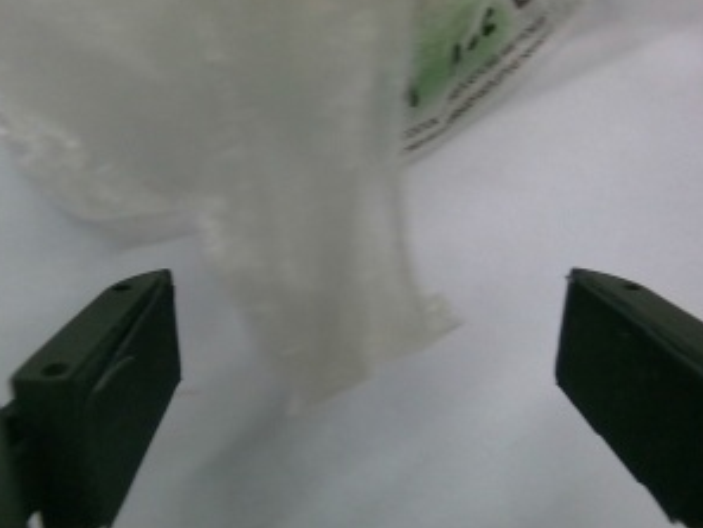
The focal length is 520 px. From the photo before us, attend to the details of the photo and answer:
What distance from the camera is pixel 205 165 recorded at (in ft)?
0.556

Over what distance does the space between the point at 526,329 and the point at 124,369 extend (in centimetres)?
12.9

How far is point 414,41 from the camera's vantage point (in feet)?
0.559

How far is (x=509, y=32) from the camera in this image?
0.206 metres

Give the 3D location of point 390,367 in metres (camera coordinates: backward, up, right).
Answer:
(-0.152, -0.030, 0.011)

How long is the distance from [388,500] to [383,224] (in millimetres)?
84

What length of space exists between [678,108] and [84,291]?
252 mm

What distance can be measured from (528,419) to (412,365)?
3.7 cm

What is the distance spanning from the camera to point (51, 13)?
0.179 meters

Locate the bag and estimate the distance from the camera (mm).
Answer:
(338, 267), 162 mm

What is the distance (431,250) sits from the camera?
17.4cm

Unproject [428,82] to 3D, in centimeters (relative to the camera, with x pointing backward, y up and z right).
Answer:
(-17.9, 6.3, 2.6)

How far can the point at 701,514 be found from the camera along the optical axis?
0.232 ft

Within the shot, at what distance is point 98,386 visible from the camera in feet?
0.215

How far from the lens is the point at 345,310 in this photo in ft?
0.510

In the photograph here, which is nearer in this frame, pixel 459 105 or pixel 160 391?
pixel 160 391

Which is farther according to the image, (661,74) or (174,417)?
(661,74)
